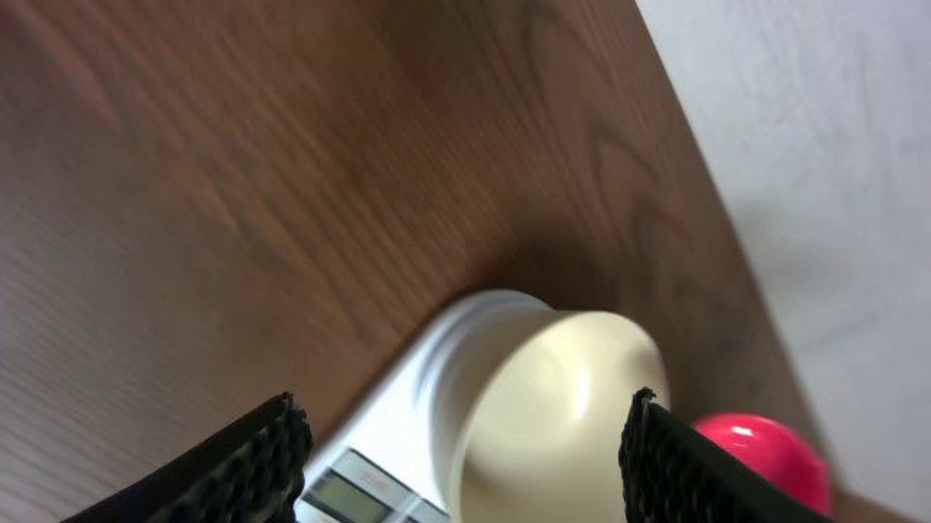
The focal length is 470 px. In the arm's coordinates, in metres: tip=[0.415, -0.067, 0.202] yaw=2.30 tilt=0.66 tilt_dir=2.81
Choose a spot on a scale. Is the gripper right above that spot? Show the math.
Scale: at (370, 478)
Where the gripper would land: (256, 272)
Offset right in the image ≈ 0.057 m
Offset up in the image ≈ -0.137 m
Image right, in the arm's axes = (cos(yaw), sin(yaw)) = (cos(2.30), sin(2.30)) = (-0.666, 0.746)
Image up, in the arm's axes = (-sin(yaw), cos(yaw)) = (-0.746, -0.666)
Move = offset right × image right + offset up × image up = 0.057 × (-0.666, 0.746) + (-0.137) × (-0.746, -0.666) = (0.064, 0.134) m
Target = tip + move = (0.415, -0.067) + (0.064, 0.134) = (0.479, 0.067) m
Length of the move = √(0.064² + 0.134²) = 0.148 m
Lined up (within 0.02 m)? 0.148 ≥ 0.02, so no
